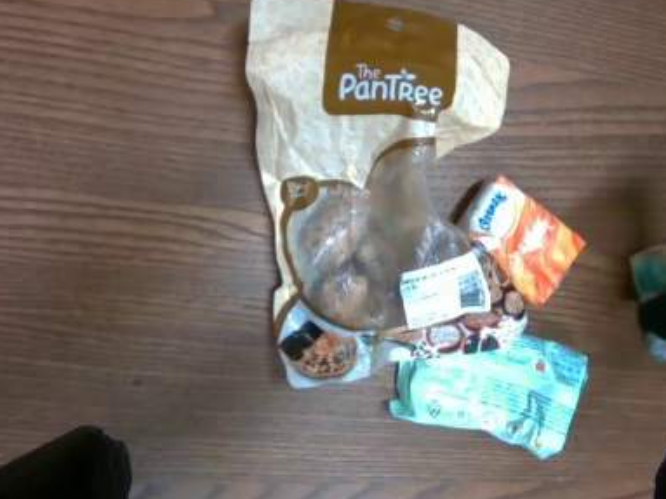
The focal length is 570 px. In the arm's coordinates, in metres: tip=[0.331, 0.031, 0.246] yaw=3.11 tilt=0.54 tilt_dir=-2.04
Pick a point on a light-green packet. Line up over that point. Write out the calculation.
Light-green packet: pixel (501, 392)
Where the gripper would land: (281, 331)
Error right in the image ≈ 0.132 m
Error up in the image ≈ -0.037 m
Image right, in the arm's axes = (cos(yaw), sin(yaw)) = (cos(3.11), sin(3.11)) = (-1.000, 0.032)
Image up, in the arm's axes = (-sin(yaw), cos(yaw)) = (-0.032, -1.000)
Move = error right × image right + error up × image up = 0.132 × (-1.000, 0.032) + (-0.037) × (-0.032, -1.000) = (-0.131, 0.041) m
Goal = tip + move = (0.331, 0.031) + (-0.131, 0.041) = (0.200, 0.072) m
Length of the move = √((-0.131)² + 0.041²) = 0.137 m
Lined up before the move (within 0.02 m)? 0.137 ≥ 0.02, so no
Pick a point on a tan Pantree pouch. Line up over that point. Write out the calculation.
Tan Pantree pouch: pixel (378, 80)
Where the gripper would land: (281, 331)
Error right in the image ≈ 0.043 m
Error up in the image ≈ 0.131 m
Image right, in the arm's axes = (cos(yaw), sin(yaw)) = (cos(3.11), sin(3.11)) = (-1.000, 0.032)
Image up, in the arm's axes = (-sin(yaw), cos(yaw)) = (-0.032, -1.000)
Move = error right × image right + error up × image up = 0.043 × (-1.000, 0.032) + 0.131 × (-0.032, -1.000) = (-0.047, -0.130) m
Goal = tip + move = (0.331, 0.031) + (-0.047, -0.130) = (0.284, -0.099) m
Length of the move = √((-0.047)² + (-0.130)²) = 0.138 m
Lined up before the move (within 0.02 m)? 0.138 ≥ 0.02, so no
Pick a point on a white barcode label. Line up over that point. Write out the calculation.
White barcode label: pixel (444, 289)
Where the gripper would land: (281, 331)
Error right in the image ≈ 0.084 m
Error up in the image ≈ 0.026 m
Image right, in the arm's axes = (cos(yaw), sin(yaw)) = (cos(3.11), sin(3.11)) = (-1.000, 0.032)
Image up, in the arm's axes = (-sin(yaw), cos(yaw)) = (-0.032, -1.000)
Move = error right × image right + error up × image up = 0.084 × (-1.000, 0.032) + 0.026 × (-0.032, -1.000) = (-0.085, -0.023) m
Goal = tip + move = (0.331, 0.031) + (-0.085, -0.023) = (0.246, 0.008) m
Length of the move = √((-0.085)² + (-0.023)²) = 0.088 m
Lined up before the move (within 0.02 m)? 0.088 ≥ 0.02, so no
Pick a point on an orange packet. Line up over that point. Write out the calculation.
Orange packet: pixel (532, 244)
Where the gripper would land: (281, 331)
Error right in the image ≈ 0.151 m
Error up in the image ≈ 0.054 m
Image right, in the arm's axes = (cos(yaw), sin(yaw)) = (cos(3.11), sin(3.11)) = (-1.000, 0.032)
Image up, in the arm's axes = (-sin(yaw), cos(yaw)) = (-0.032, -1.000)
Move = error right × image right + error up × image up = 0.151 × (-1.000, 0.032) + 0.054 × (-0.032, -1.000) = (-0.153, -0.049) m
Goal = tip + move = (0.331, 0.031) + (-0.153, -0.049) = (0.178, -0.018) m
Length of the move = √((-0.153)² + (-0.049)²) = 0.161 m
Lined up before the move (within 0.02 m)? 0.161 ≥ 0.02, so no
